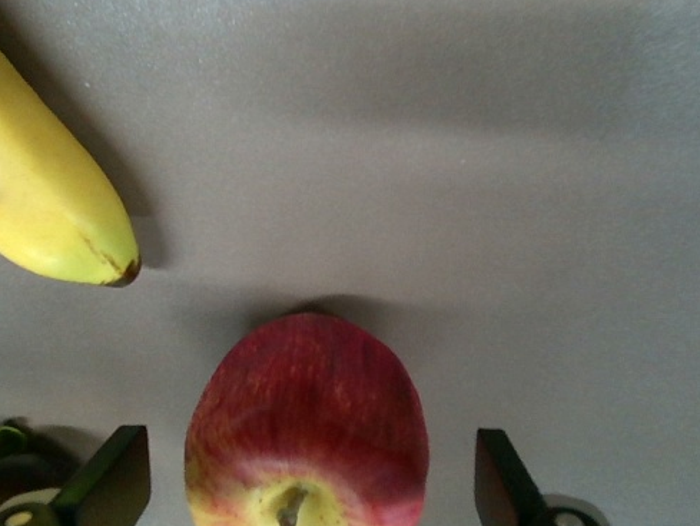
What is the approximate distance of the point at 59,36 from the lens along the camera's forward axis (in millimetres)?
159

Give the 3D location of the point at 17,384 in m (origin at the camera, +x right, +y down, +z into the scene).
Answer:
(-0.126, 0.046, 0.209)

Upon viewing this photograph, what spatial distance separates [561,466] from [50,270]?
19.2 cm

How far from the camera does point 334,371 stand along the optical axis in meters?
0.149

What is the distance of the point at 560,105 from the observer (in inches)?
6.35

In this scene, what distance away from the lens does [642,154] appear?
166 millimetres

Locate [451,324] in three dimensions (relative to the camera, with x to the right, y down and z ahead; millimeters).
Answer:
(35, 21, 192)

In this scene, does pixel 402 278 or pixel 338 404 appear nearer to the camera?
pixel 338 404

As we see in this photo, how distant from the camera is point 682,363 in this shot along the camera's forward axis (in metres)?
0.195

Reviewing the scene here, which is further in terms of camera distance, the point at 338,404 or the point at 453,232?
the point at 453,232

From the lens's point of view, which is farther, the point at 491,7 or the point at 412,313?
the point at 412,313

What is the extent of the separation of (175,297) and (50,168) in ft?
0.203

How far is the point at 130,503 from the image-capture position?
0.463ft

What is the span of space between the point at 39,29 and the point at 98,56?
18 millimetres

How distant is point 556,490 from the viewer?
0.723 ft

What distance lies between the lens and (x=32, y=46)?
160 millimetres

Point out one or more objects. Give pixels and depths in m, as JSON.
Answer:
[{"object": "apple", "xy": [307, 449], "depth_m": 0.134}]

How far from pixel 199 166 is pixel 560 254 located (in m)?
0.119
